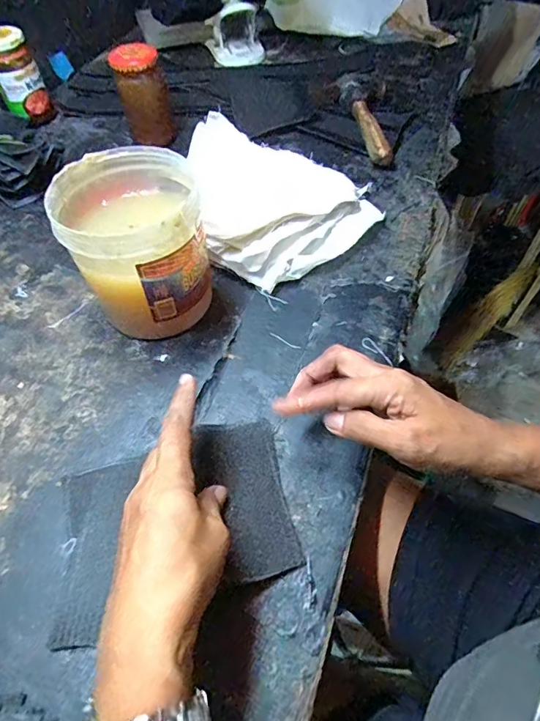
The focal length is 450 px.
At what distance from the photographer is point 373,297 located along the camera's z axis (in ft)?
1.482

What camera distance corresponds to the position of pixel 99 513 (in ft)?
1.067

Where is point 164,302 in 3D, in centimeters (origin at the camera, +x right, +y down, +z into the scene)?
(-9.1, -4.9, 38.6)

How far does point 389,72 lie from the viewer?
69.1 cm

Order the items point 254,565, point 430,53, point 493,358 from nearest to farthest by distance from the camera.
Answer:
point 254,565
point 430,53
point 493,358

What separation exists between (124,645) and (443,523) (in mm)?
271

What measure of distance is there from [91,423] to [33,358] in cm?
9.9

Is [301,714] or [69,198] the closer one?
[301,714]

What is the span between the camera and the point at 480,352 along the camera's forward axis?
128.9 cm

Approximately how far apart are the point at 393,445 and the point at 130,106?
0.532m

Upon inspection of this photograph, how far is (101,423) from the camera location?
0.381 meters

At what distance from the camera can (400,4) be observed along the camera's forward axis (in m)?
0.795

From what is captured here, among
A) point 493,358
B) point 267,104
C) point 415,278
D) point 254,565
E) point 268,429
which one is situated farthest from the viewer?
point 493,358

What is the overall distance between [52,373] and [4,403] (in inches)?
1.82

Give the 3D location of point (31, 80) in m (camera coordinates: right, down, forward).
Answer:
(-0.322, -0.378, 0.610)

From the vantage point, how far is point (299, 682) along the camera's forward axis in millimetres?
270

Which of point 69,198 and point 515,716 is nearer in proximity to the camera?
point 515,716

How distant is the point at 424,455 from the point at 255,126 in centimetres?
54.2

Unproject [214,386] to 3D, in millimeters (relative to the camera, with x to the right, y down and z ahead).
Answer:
(-49, 23, 396)

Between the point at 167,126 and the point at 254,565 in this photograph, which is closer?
the point at 254,565

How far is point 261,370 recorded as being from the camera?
40.6 cm

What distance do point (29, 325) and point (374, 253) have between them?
1.185ft

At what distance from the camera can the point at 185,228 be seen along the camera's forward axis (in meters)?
0.347
